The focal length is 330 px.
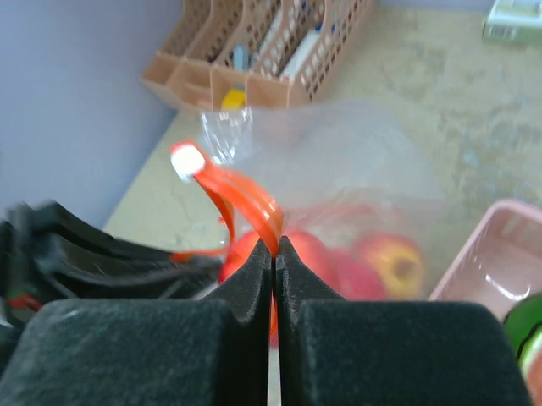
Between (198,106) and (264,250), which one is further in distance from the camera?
(198,106)

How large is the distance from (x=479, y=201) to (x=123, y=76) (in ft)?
2.04

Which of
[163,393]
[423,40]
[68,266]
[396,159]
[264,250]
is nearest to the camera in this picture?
[163,393]

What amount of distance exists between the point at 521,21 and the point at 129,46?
61.8 centimetres

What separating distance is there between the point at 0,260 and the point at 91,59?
1.738ft

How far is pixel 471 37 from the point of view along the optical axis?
49.2 cm

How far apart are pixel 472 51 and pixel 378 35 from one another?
15.0cm

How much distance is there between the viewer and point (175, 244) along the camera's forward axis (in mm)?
566

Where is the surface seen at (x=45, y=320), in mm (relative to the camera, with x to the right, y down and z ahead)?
(-24, 12, 33)

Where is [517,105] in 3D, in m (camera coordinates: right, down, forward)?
(0.317, -0.135, 0.433)

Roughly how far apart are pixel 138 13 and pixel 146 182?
12.03 inches

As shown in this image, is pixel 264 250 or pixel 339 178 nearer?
pixel 264 250

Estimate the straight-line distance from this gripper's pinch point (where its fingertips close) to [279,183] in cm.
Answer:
37.8

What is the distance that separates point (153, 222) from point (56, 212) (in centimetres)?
44.5

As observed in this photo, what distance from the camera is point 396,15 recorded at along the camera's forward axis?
1.836 feet

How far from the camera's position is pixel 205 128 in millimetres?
617

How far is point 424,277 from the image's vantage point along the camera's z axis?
1.319ft

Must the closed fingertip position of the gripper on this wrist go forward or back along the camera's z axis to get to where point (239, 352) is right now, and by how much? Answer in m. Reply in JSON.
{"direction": "back", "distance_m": 0.100}

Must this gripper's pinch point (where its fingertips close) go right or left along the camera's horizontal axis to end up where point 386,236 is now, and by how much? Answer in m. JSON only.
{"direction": "right", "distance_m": 0.142}

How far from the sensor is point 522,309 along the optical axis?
0.33 metres

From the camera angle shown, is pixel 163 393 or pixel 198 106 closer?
pixel 163 393

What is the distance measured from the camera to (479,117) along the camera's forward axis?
445mm

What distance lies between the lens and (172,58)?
61.5 cm

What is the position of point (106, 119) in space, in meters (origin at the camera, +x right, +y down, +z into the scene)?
(-0.319, -0.164, 0.617)

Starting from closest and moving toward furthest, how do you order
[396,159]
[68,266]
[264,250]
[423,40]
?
[264,250], [68,266], [396,159], [423,40]

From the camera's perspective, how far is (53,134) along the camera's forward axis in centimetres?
55.5

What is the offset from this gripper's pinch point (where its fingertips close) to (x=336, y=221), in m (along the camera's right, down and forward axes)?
(0.084, 0.003, 0.312)
